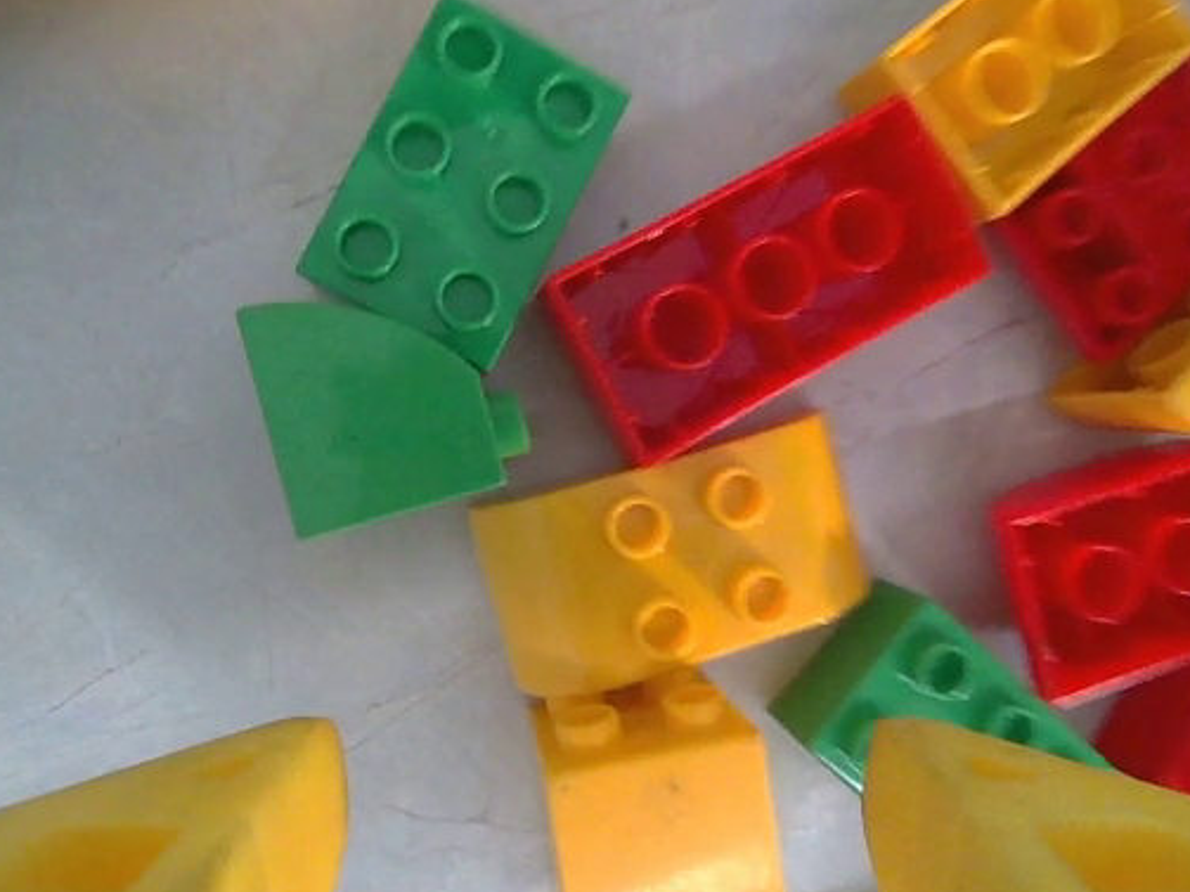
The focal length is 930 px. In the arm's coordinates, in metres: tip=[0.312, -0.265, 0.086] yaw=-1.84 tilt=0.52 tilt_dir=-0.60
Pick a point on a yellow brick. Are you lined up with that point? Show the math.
Yellow brick: at (661, 845)
Going straight down, the gripper lands at: (544, 661)
Error right in the picture: about 0.015 m
Error up in the picture: about -0.024 m
Picture right, in the arm's axes = (cos(yaw), sin(yaw)) = (cos(-1.84), sin(-1.84)) = (-0.266, -0.964)
Picture up, in the arm's axes = (-sin(yaw), cos(yaw)) = (0.964, -0.266)
Move = error right * picture right + error up * picture up = 0.015 * (-0.266, -0.964) + (-0.024) * (0.964, -0.266) = (-0.027, -0.008) m
Target = tip + move = (0.312, -0.265) + (-0.027, -0.008) = (0.285, -0.273) m
Length of the move = sqrt((-0.027)^2 + (-0.008)^2) = 0.028 m
Lined up (within 0.02 m)? 0.028 >= 0.02, so no
